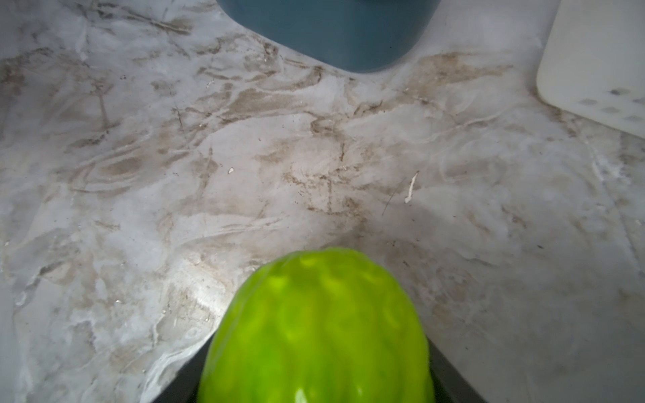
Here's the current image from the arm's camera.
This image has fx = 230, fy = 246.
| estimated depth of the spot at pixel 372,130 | 0.139 metres |
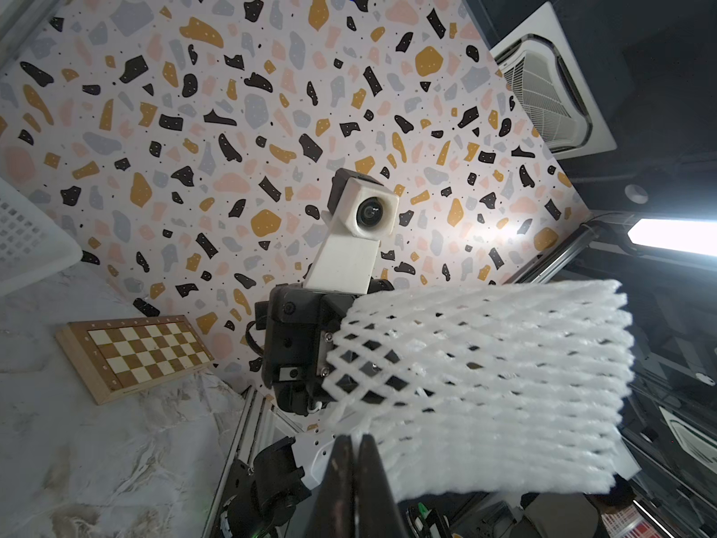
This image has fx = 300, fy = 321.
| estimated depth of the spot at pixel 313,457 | 0.425 metres |
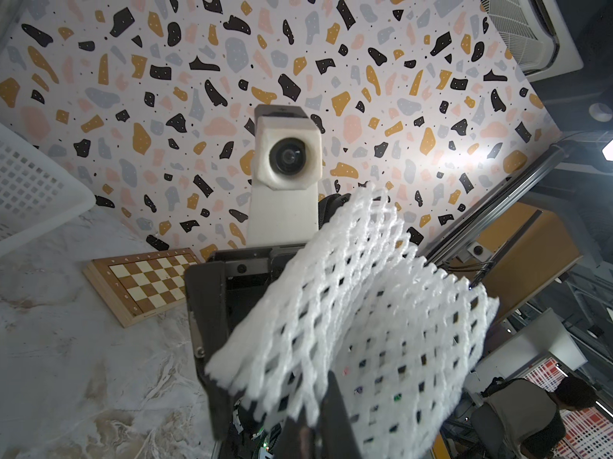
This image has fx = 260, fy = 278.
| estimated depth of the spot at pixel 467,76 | 0.643 metres |
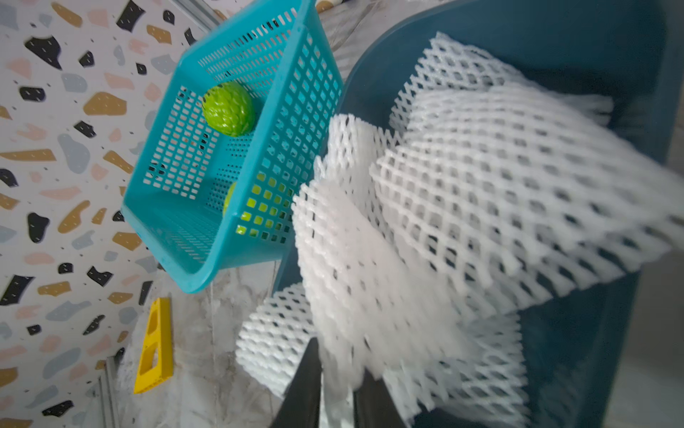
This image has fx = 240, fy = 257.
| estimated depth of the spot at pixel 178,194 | 0.416 metres |
